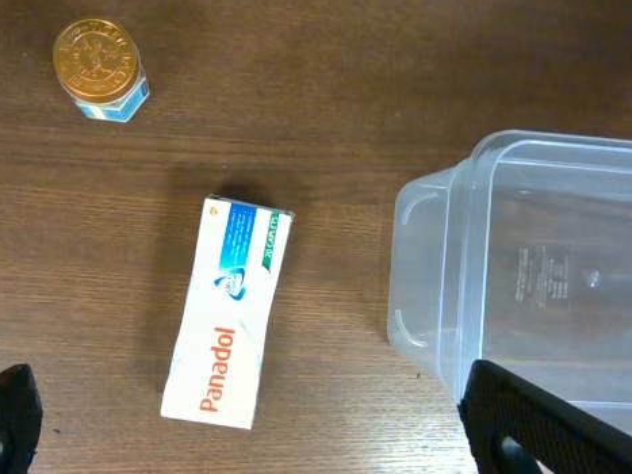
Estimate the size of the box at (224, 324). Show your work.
Physical size ≈ 11.8 cm
Edges: (205, 422), (248, 205)
Apparent size = √((248 − 205)² + (422 − 205)²) = 221 px
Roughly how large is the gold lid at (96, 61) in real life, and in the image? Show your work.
Physical size ≈ 3.9 cm
Edges: (54, 61), (138, 61)
Apparent size = 138 − 54 = 84 px
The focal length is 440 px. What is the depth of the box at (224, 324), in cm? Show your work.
Distance from the camera = focal length × physical size ÷ apparent size = 440 × 11.8 ÷ 221 = 23.5 cm
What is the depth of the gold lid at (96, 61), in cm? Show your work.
Distance from the camera = focal length × physical size ÷ apparent size = 440 × 3.9 ÷ 84 = 20.4 cm
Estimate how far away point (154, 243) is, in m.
0.261
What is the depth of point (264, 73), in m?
0.272
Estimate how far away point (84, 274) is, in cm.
25.4
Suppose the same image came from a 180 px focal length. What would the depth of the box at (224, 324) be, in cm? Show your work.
Distance from the camera = focal length × physical size ÷ apparent size = 180 × 11.8 ÷ 221 = 9.6 cm
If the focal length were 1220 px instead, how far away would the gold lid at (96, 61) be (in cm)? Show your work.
Distance from the camera = focal length × physical size ÷ apparent size = 1220 × 3.9 ÷ 84 = 56.6 cm
